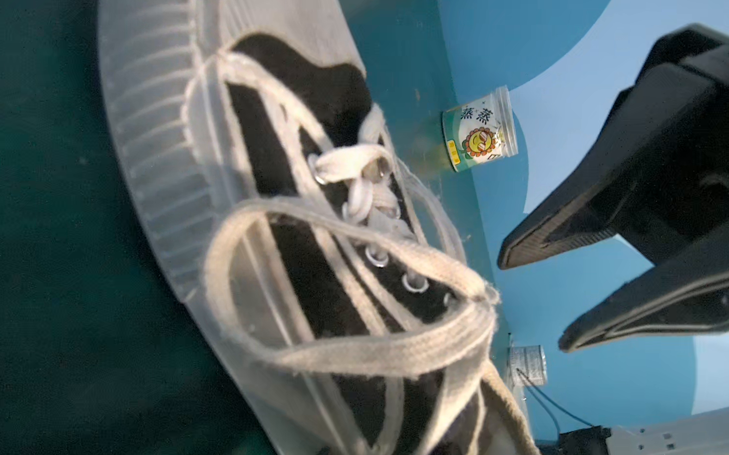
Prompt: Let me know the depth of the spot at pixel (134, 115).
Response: 7.9 centimetres

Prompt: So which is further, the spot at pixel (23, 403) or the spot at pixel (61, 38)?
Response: the spot at pixel (61, 38)

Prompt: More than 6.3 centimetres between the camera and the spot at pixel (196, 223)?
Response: yes

